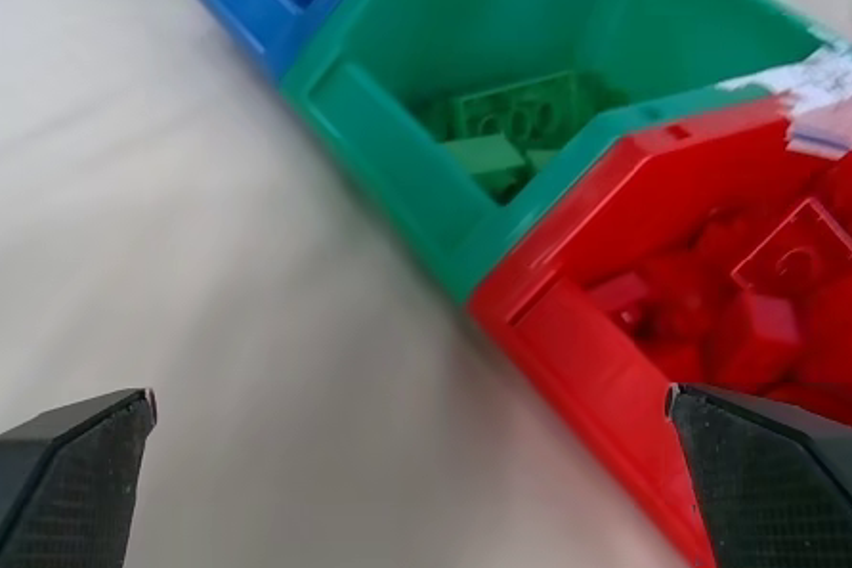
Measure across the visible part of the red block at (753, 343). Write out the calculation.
Real size ≈ 2.4 cm
Edges: (719, 324), (792, 365)
Size in the image = sqrt((792 - 719)^2 + (365 - 324)^2) = 84 px
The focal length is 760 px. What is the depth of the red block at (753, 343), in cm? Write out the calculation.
Distance = focal length * real size / size in the image = 760 * 2.4 / 84 = 21.7 cm
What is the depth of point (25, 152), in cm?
28.7
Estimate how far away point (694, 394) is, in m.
0.100
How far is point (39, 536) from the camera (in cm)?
6.8
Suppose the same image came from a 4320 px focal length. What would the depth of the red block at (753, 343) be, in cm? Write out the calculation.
Distance = focal length * real size / size in the image = 4320 * 2.4 / 84 = 123.4 cm
